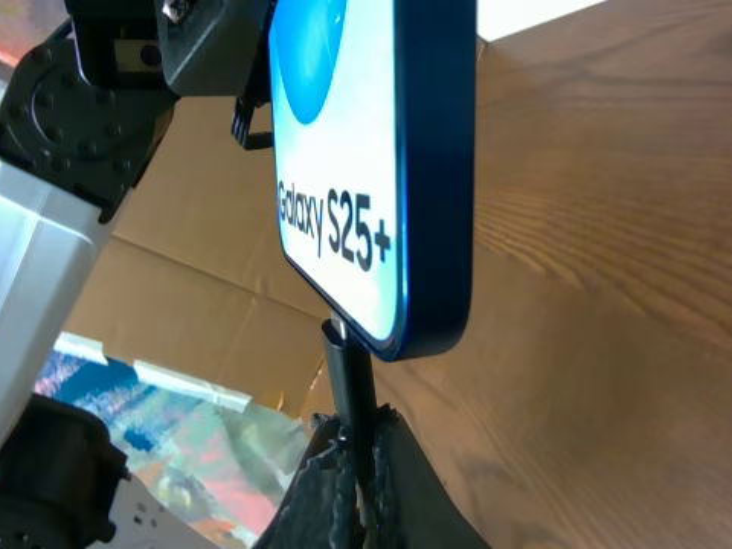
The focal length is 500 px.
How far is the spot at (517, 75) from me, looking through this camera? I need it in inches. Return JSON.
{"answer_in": 29.9}
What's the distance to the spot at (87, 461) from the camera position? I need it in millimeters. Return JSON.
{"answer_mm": 318}
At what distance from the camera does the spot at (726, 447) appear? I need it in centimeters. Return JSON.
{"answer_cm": 31.9}
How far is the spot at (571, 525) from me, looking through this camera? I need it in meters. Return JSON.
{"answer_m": 0.389}
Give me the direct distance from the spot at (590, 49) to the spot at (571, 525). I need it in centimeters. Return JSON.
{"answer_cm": 54.2}
